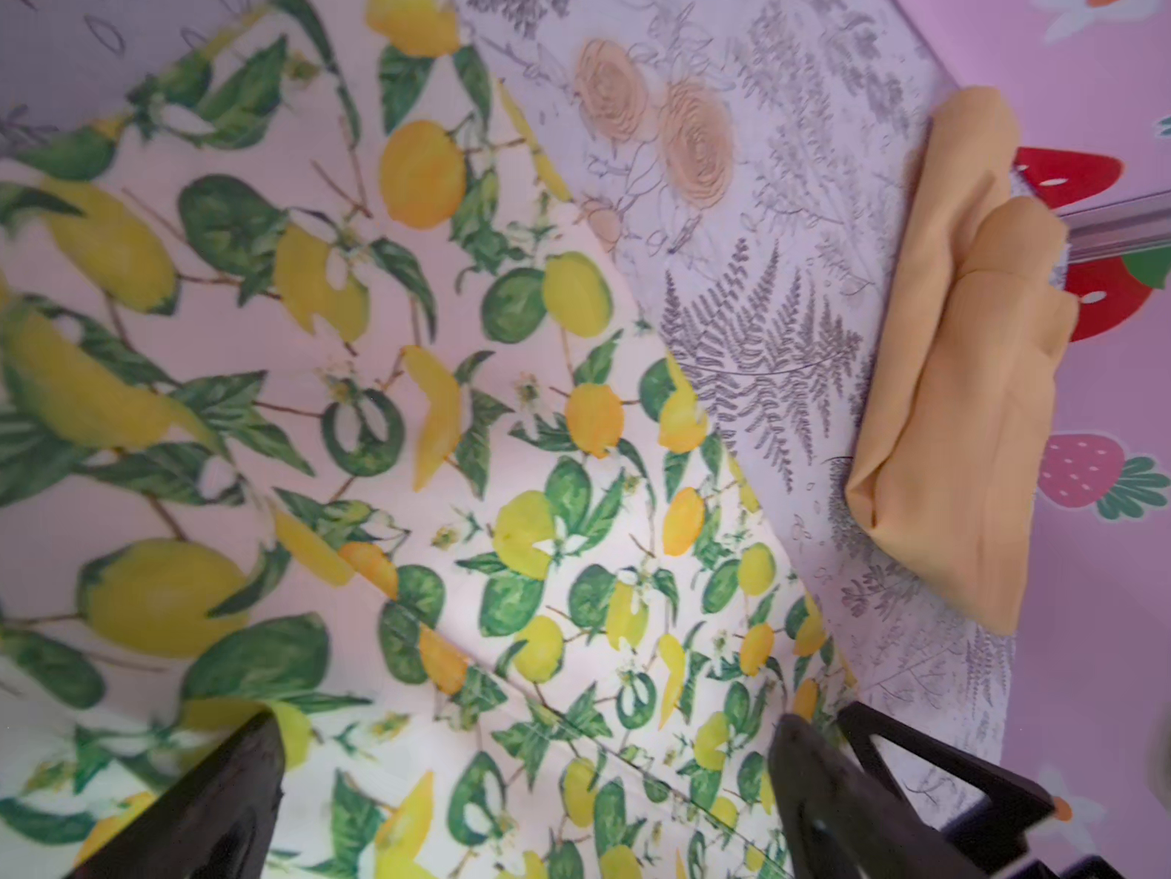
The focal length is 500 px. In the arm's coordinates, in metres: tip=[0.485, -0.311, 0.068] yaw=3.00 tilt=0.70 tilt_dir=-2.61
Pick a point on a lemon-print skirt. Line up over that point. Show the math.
Lemon-print skirt: at (276, 438)
Where the gripper would land: (430, 651)
Gap right in the picture ≈ -0.035 m
Gap up in the picture ≈ 0.054 m
Picture right, in the arm's axes = (cos(yaw), sin(yaw)) = (cos(3.00), sin(3.00)) = (-0.990, 0.141)
Picture up, in the arm's axes = (-sin(yaw), cos(yaw)) = (-0.141, -0.990)
Move = gap right × picture right + gap up × picture up = -0.035 × (-0.990, 0.141) + 0.054 × (-0.141, -0.990) = (0.027, -0.058) m
New position = tip + move = (0.485, -0.311) + (0.027, -0.058) = (0.512, -0.369) m
Distance to move = √(0.027² + (-0.058)²) = 0.064 m
Already lined up (within 0.02 m)? 0.064 ≥ 0.02, so no
